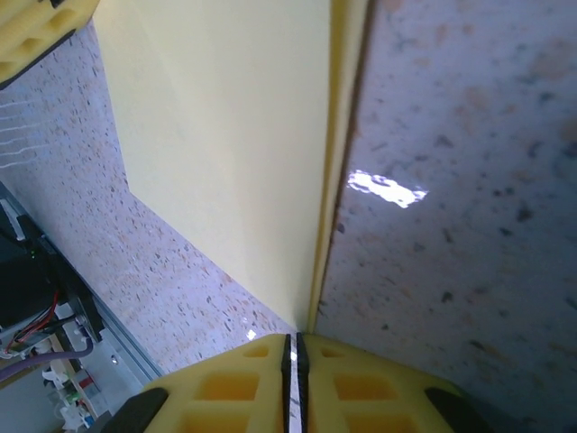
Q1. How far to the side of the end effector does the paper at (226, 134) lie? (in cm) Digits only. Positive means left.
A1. +1.6

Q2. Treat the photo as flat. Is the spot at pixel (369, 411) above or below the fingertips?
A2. below

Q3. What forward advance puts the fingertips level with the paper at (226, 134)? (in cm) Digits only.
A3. 1.4

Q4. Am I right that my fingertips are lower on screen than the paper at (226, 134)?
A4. yes

